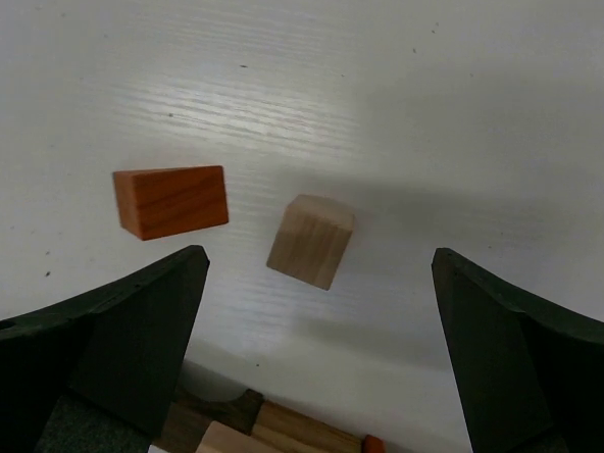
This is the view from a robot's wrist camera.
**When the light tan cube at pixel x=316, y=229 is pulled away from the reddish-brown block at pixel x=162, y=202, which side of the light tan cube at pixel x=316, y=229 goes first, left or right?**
right

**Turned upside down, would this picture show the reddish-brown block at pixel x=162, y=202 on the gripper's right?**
yes

